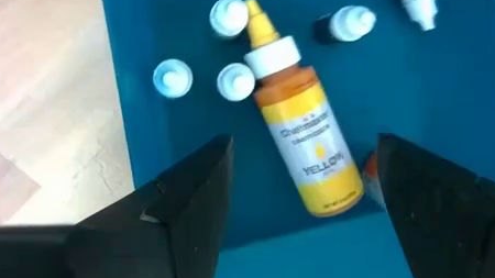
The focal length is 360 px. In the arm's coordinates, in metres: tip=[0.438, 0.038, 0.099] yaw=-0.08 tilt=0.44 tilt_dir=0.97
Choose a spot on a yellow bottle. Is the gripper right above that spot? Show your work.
Yellow bottle: at (303, 133)
Spot straight below the gripper: (256, 125)
Gap right in the image ≈ 0.018 m
Gap up in the image ≈ -0.003 m
Image right, in the arm's axes = (cos(yaw), sin(yaw)) = (cos(-0.08), sin(-0.08)) = (0.997, -0.080)
Image up, in the arm's axes = (-sin(yaw), cos(yaw)) = (0.080, 0.997)
Move = gap right * image right + gap up * image up = 0.018 * (0.997, -0.080) + (-0.003) * (0.080, 0.997) = (0.018, -0.004) m
Target = tip + move = (0.438, 0.038) + (0.018, -0.004) = (0.456, 0.034) m
Distance to move = sqrt(0.018^2 + (-0.004)^2) = 0.018 m
Lined up (within 0.02 m)? 0.018 < 0.02, so yes
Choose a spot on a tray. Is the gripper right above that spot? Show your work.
Tray: at (187, 132)
Spot straight below the gripper: (256, 125)
Gap right in the image ≈ -0.040 m
Gap up in the image ≈ -0.004 m
Image right, in the arm's axes = (cos(yaw), sin(yaw)) = (cos(-0.08), sin(-0.08)) = (0.997, -0.080)
Image up, in the arm's axes = (-sin(yaw), cos(yaw)) = (0.080, 0.997)
Move = gap right * image right + gap up * image up = -0.040 * (0.997, -0.080) + (-0.004) * (0.080, 0.997) = (-0.040, -0.001) m
Target = tip + move = (0.438, 0.038) + (-0.040, -0.001) = (0.398, 0.037) m
Distance to move = sqrt((-0.040)^2 + (-0.001)^2) = 0.040 m
Lined up (within 0.02 m)? 0.040 >= 0.02, so no
